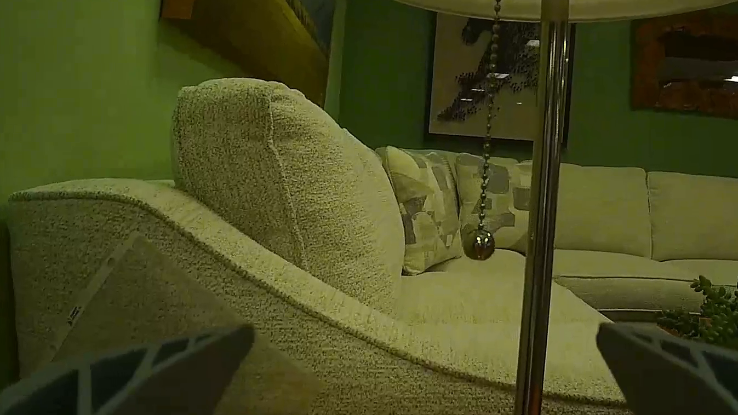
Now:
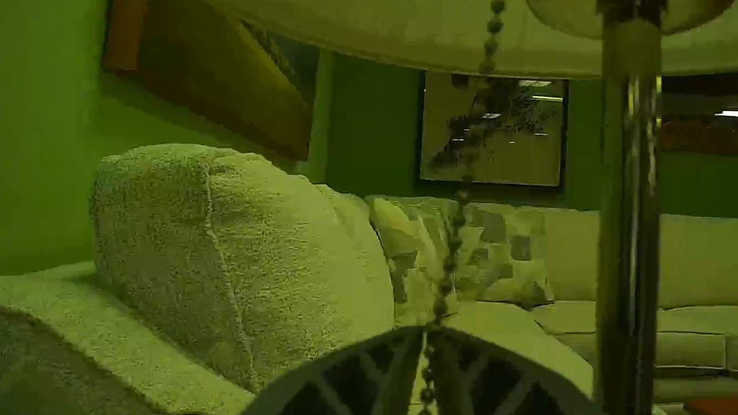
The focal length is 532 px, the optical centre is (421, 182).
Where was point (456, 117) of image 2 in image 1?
[465, 74]
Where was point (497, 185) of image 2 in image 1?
[502, 140]
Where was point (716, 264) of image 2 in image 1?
[710, 220]
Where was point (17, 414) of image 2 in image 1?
[128, 276]
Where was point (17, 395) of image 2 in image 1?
[129, 262]
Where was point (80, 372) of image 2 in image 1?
[180, 243]
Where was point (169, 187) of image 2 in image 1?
[239, 111]
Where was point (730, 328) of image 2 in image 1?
[718, 278]
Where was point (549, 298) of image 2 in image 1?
hidden
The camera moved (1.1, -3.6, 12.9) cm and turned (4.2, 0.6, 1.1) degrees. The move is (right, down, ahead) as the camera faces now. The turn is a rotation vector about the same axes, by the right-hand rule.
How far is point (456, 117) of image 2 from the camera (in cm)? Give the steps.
In image 1: (465, 74)
Lens distortion: small
Without the rotation = (465, 74) rotated by (-4.2, -0.6, -1.1) degrees = (457, 113)
Parallax in y = 113 - 117 = -4 px, too small to triangulate
Estimated depth ~ 272.6 cm
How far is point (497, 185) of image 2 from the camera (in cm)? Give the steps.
In image 1: (502, 140)
Lens distortion: small
Without the rotation = (502, 140) rotated by (-4.2, -0.6, -1.1) degrees = (496, 178)
Parallax in y = 178 - 185 = -7 px, too small to triangulate
Estimated depth ~ 276.4 cm
